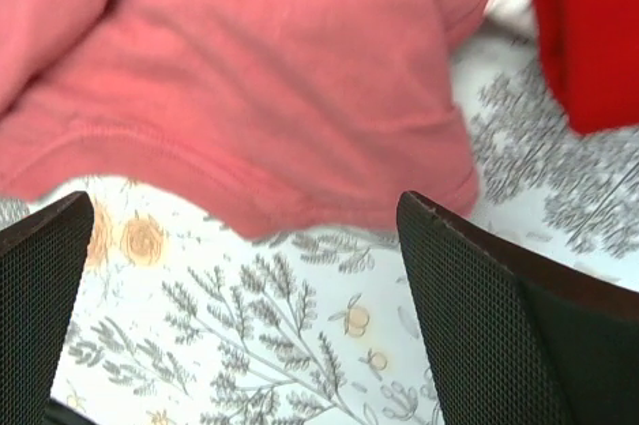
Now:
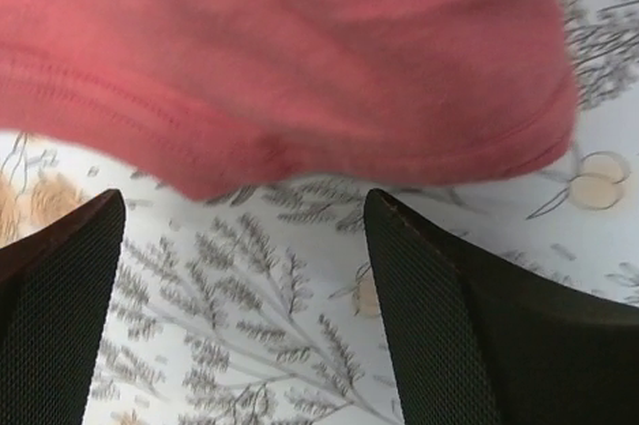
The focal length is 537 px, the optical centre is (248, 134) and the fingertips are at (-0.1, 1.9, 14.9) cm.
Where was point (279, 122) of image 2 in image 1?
[312, 185]
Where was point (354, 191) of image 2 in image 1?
[353, 243]
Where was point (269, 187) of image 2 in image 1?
[297, 235]
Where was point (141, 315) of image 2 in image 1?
[188, 325]
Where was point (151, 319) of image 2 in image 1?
[196, 329]
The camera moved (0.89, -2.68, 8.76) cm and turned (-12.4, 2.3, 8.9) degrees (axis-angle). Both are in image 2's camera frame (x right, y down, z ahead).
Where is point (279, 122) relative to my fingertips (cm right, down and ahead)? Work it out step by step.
Same point in image 1: (312, 185)
Lens distortion: small
Corrected for the turn = (312, 185) rotated by (12.4, -2.3, -8.9) degrees = (289, 60)
Shift in y = 60 − 122 = -62 px
Pixels from centre = 60 − 134 = -74 px
Depth = (focal length × move down − pixels from centre × move ahead) ÷ shift = (537 × (-2.68) − (-74) × 8.76) ÷ (-62) = (-1439.16 − (-648.24)) ÷ (-62) = -790.92 ÷ (-62) = 12.8 cm
Right of the camera = (x − centre x) × depth ÷ focal length = (279 − 248) × 12.8 ÷ 537 = 0.7 cm
Down from the camera = (y − centre y) × depth ÷ focal length = (122 − 134) × 12.8 ÷ 537 = -0.3 cm
Offset = (right, down, depth) − fingertips = (0.7, -0.3, 12.8) − (-0.1, 1.9, 14.9) = (0.8, -2.2, -2.1) cm
Between the fingers? no
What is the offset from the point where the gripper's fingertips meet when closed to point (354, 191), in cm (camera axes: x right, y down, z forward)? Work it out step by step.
Same point in image 1: (353, 243)
Lens distortion: small
Corrected for the turn = (353, 243) rotated by (12.4, -2.3, -8.9) degrees = (336, 110)
Shift in y = 110 − 191 = -81 px
Pixels from centre = 110 − 134 = -24 px
Depth = (focal length × move down − pixels from centre × move ahead) ÷ shift = (537 × (-2.68) − (-24) × 8.76) ÷ (-81) = (-1439.16 − (-210.24)) ÷ (-81) = -1228.92 ÷ (-81) = 15.2 cm
Right of the camera = (x − centre x) × depth ÷ focal length = (354 − 248) × 15.2 ÷ 537 = 3.0 cm
Down from the camera = (y − centre y) × depth ÷ focal length = (191 − 134) × 15.2 ÷ 537 = 1.6 cm
Offset = (right, down, depth) − fingertips = (3.0, 1.6, 15.2) − (-0.1, 1.9, 14.9) = (3.1, -0.3, 0.3) cm
Between the fingers? maybe
